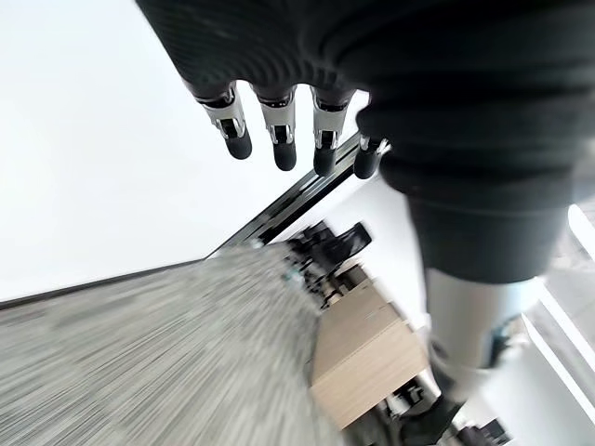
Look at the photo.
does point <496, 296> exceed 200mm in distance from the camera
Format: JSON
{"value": false}
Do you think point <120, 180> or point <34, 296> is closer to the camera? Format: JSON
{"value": "point <120, 180>"}
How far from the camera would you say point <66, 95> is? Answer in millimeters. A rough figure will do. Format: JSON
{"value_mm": 408}
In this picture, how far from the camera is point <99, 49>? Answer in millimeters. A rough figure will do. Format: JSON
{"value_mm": 386}
